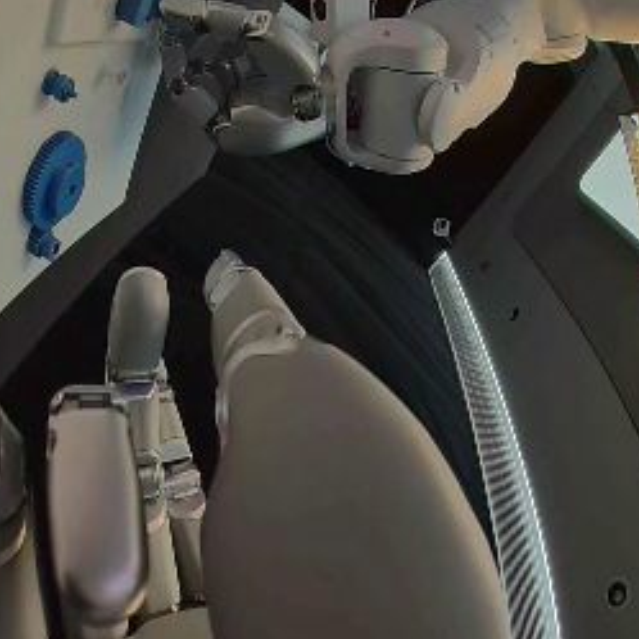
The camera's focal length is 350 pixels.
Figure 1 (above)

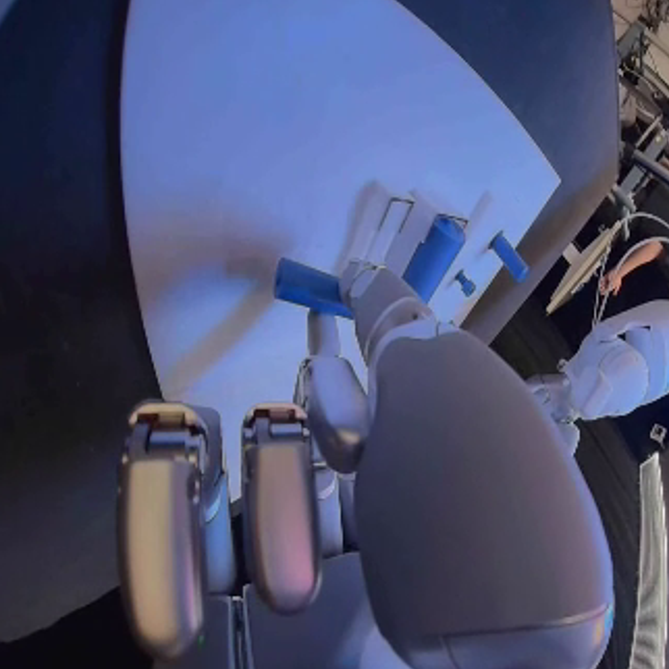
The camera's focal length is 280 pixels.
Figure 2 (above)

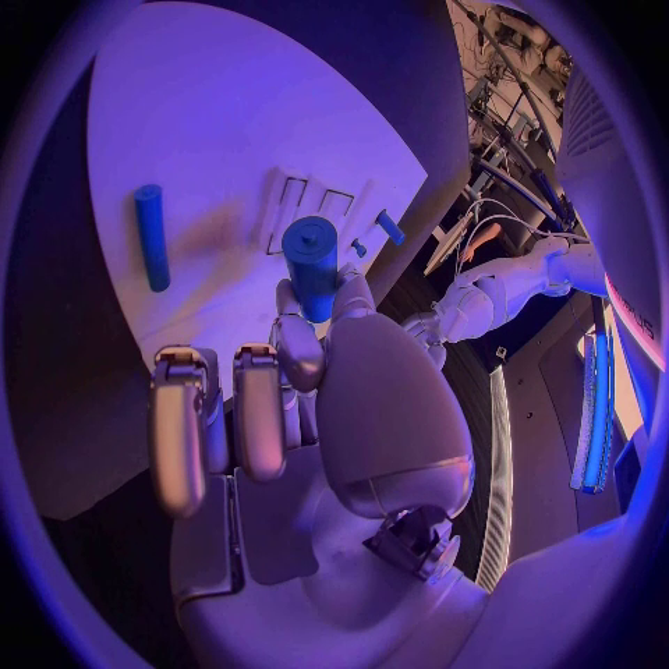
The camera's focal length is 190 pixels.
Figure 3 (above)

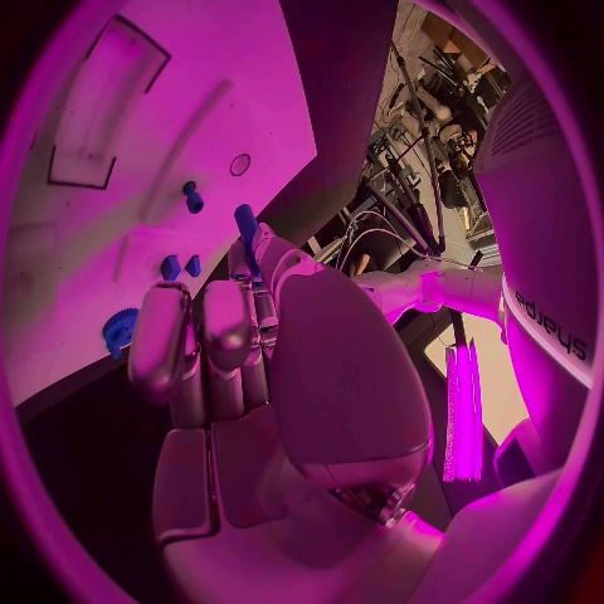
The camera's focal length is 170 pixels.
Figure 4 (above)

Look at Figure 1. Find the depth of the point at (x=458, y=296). 2.735 m
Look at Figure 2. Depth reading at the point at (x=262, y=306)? 0.156 m
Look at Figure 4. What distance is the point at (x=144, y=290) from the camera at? 0.163 m
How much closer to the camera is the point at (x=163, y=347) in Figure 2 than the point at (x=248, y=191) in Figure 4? 0.056 m
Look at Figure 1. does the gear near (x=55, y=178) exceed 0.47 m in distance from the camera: No
